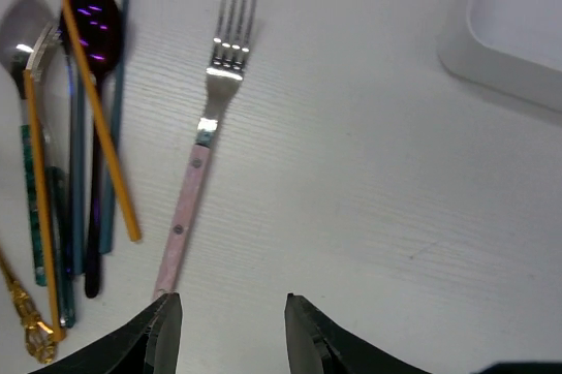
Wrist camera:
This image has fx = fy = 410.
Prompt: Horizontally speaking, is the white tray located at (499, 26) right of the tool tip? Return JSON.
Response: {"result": true}

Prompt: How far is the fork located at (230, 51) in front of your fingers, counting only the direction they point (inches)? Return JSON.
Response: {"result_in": 7.7}

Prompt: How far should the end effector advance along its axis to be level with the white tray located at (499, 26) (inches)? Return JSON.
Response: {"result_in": 7.3}

